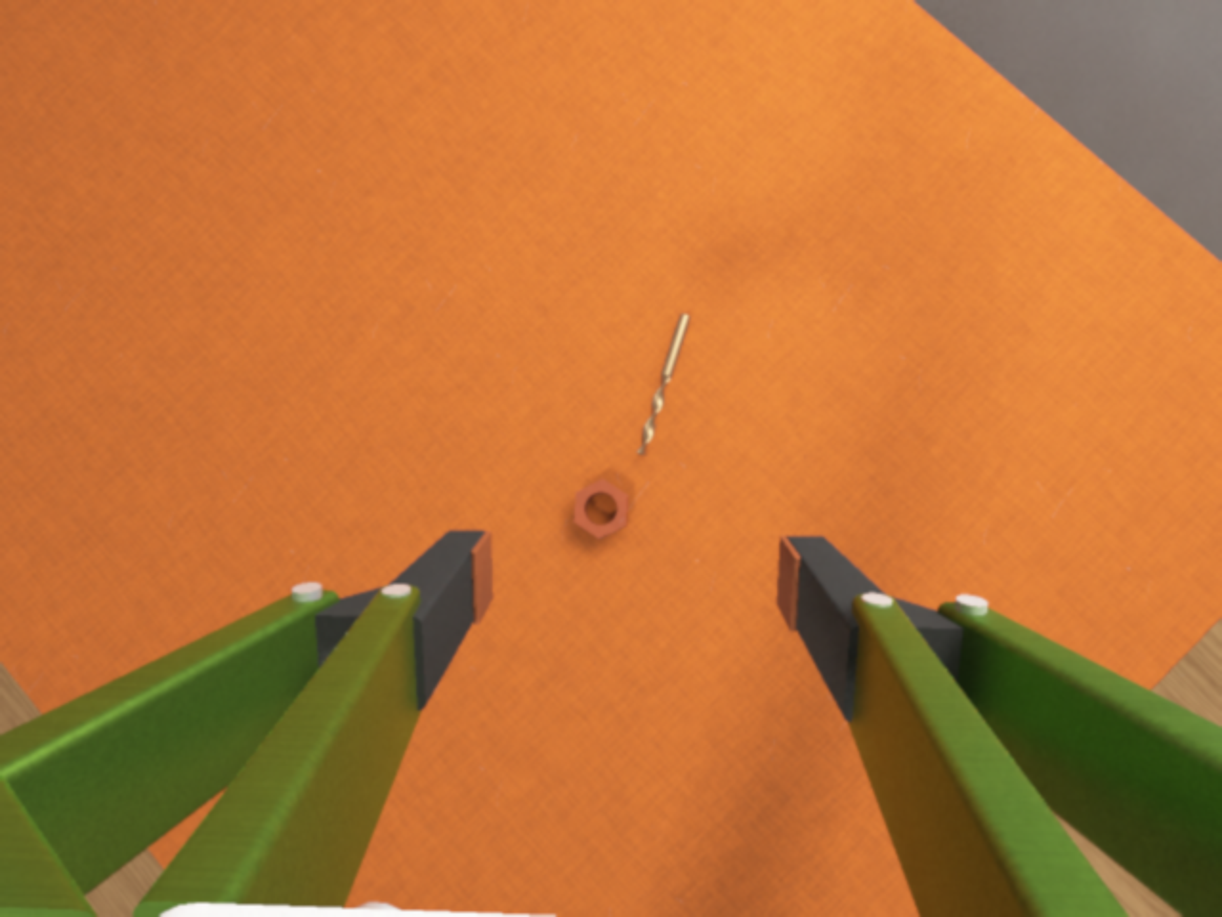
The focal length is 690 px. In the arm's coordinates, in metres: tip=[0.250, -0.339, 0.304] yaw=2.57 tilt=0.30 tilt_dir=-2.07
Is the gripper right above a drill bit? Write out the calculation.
Drill bit: at (665, 379)
Spot straight below the gripper: (643, 549)
Offset right in the image: about 0.013 m
Offset up in the image: about 0.108 m
Image right, in the arm's axes = (cos(yaw), sin(yaw)) = (cos(2.57), sin(2.57)) = (-0.841, 0.541)
Image up, in the arm's axes = (-sin(yaw), cos(yaw)) = (-0.541, -0.841)
Move = offset right * image right + offset up * image up = 0.013 * (-0.841, 0.541) + 0.108 * (-0.541, -0.841) = (-0.069, -0.084) m
Target = tip + move = (0.250, -0.339) + (-0.069, -0.084) = (0.181, -0.423) m
Length of the move = sqrt((-0.069)^2 + (-0.084)^2) = 0.109 m
Lined up (within 0.02 m)? 0.109 >= 0.02, so no
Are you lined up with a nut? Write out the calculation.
Nut: at (585, 501)
Spot straight below the gripper: (643, 549)
Offset right in the image: about -0.036 m
Offset up in the image: about 0.029 m
Image right, in the arm's axes = (cos(yaw), sin(yaw)) = (cos(2.57), sin(2.57)) = (-0.841, 0.541)
Image up, in the arm's axes = (-sin(yaw), cos(yaw)) = (-0.541, -0.841)
Move = offset right * image right + offset up * image up = -0.036 * (-0.841, 0.541) + 0.029 * (-0.541, -0.841) = (0.015, -0.044) m
Target = tip + move = (0.250, -0.339) + (0.015, -0.044) = (0.265, -0.383) m
Length of the move = sqrt(0.015^2 + (-0.044)^2) = 0.046 m
Lined up (within 0.02 m)? 0.046 >= 0.02, so no
